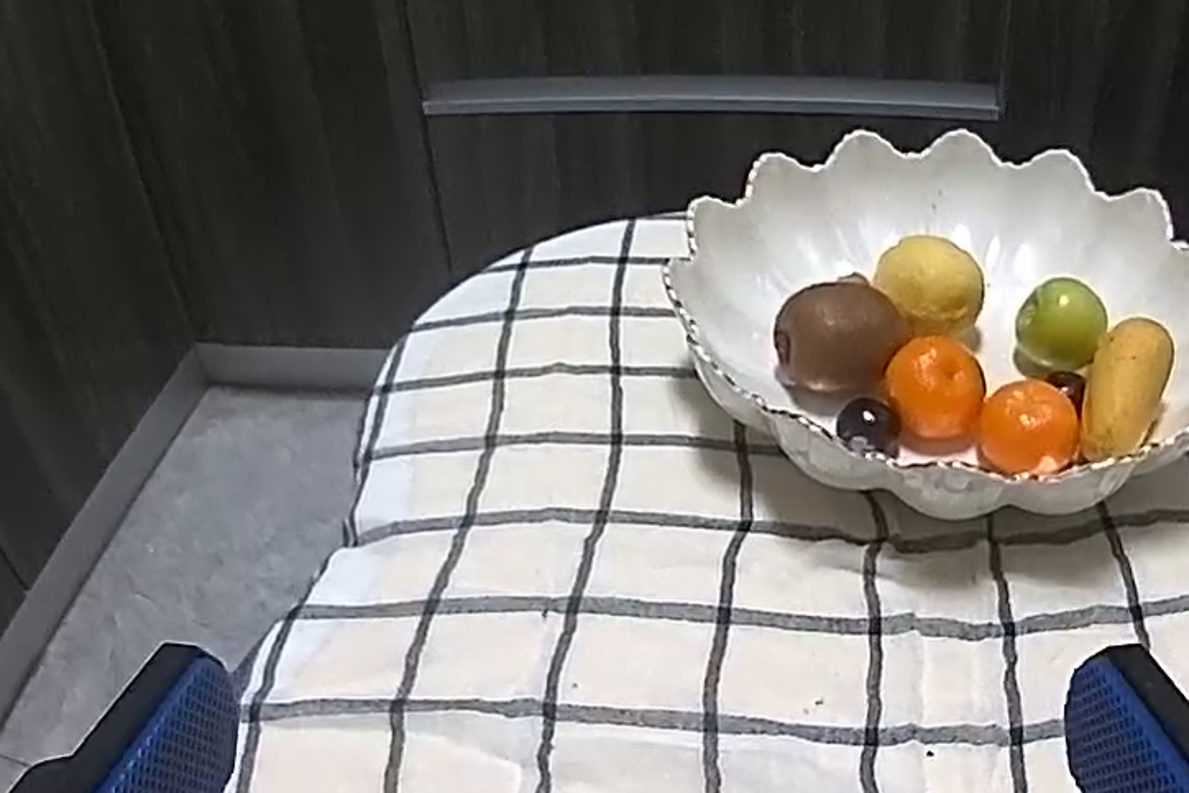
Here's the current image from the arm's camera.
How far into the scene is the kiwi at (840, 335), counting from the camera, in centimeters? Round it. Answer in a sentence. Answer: The kiwi at (840, 335) appears at a camera distance of 47 centimeters.
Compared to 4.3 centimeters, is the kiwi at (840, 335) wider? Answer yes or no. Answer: Yes.
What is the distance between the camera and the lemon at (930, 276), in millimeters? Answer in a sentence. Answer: The distance between the lens and the lemon at (930, 276) is 487 millimeters.
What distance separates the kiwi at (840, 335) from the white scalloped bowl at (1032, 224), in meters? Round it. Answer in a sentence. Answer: As the crow flies, the kiwi at (840, 335) to the white scalloped bowl at (1032, 224) is 0.18 meters.
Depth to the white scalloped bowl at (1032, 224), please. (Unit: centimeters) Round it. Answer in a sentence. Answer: The camera sees the white scalloped bowl at (1032, 224) at a depth of 56 centimeters.
